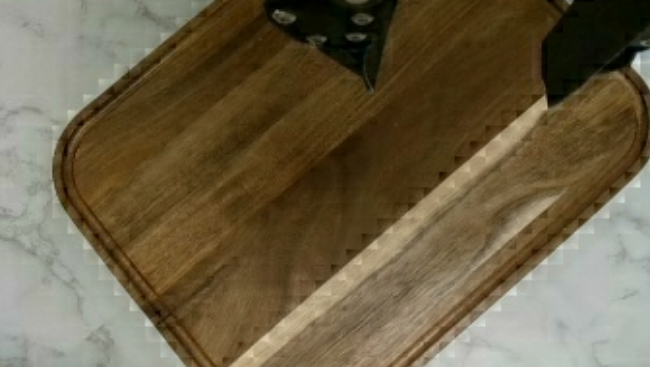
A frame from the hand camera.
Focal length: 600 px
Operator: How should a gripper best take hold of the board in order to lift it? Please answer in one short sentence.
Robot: Grip the board firmly by its outer edge and lift it slowly while keeping it level.
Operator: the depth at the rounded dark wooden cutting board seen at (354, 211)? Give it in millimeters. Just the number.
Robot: 441
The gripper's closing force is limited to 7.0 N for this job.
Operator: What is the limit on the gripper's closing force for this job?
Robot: 7.0 N
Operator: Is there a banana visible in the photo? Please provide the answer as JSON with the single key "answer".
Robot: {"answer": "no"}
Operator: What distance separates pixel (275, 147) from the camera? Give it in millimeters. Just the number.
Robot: 454
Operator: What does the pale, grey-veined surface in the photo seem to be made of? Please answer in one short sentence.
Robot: It seems to be made of marble or a marble-patterned material.
